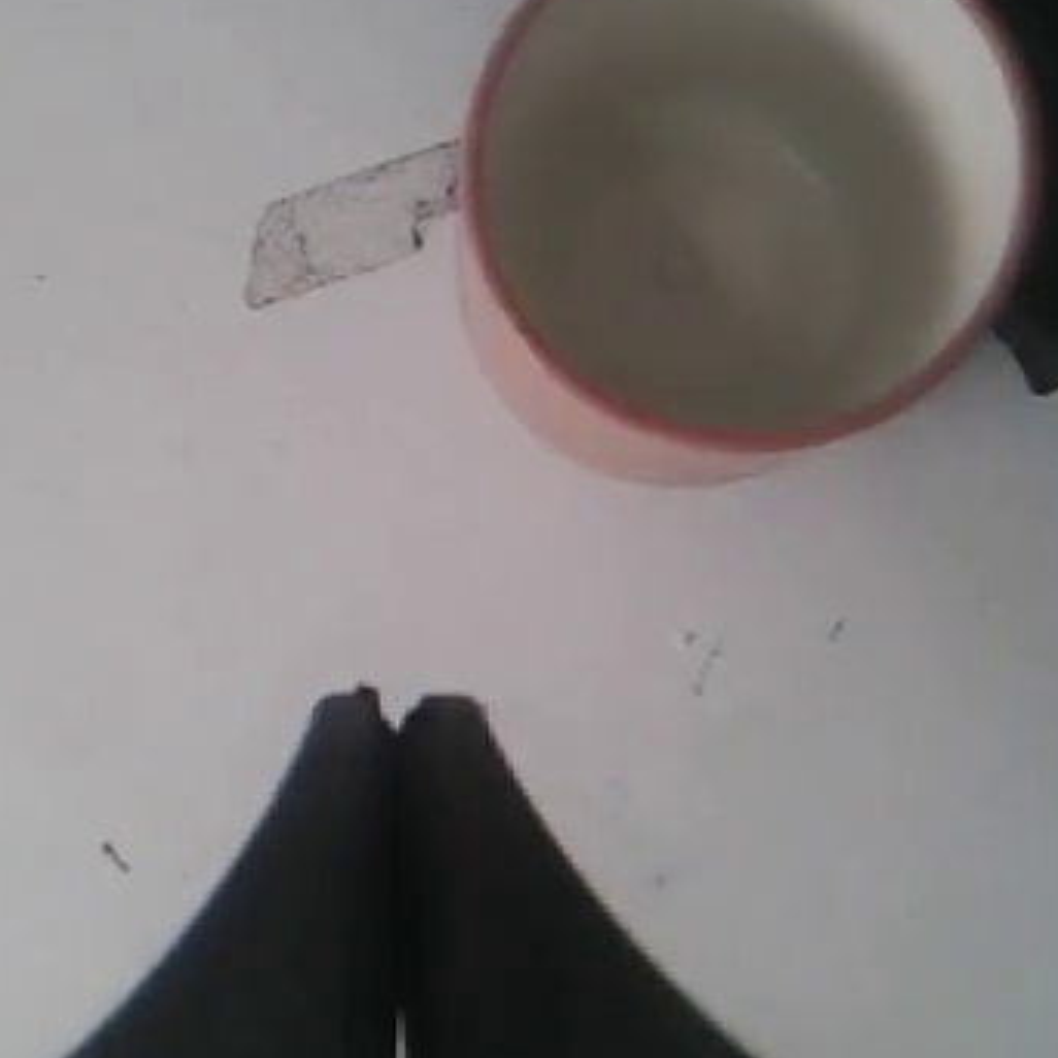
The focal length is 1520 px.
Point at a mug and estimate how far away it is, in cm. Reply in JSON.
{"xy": [756, 156], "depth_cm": 29.6}
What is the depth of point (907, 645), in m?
0.29
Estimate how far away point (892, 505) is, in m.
0.30
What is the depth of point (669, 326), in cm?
29.7
